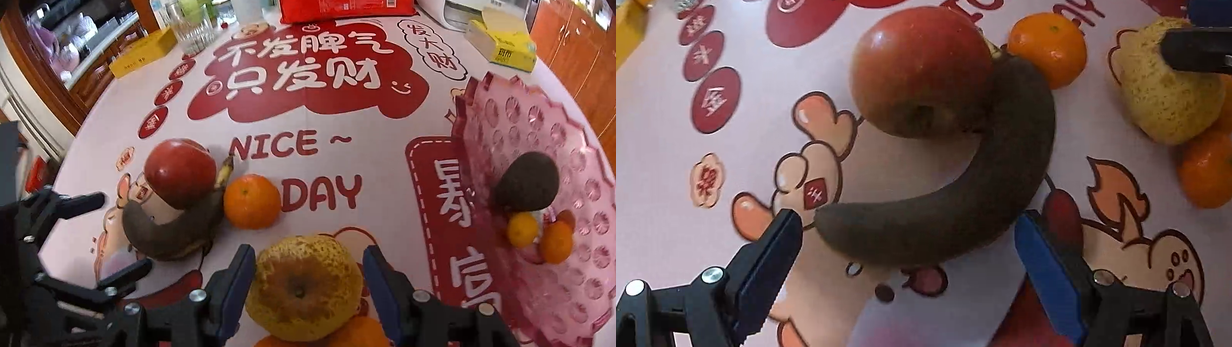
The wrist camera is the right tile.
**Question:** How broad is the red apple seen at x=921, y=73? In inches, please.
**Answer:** 2.4 in

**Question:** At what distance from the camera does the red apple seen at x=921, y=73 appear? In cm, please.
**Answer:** 11.2 cm

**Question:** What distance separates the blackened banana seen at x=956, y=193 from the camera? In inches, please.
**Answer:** 4.8 in

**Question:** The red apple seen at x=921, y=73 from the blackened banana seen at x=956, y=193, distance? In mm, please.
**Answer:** 50 mm

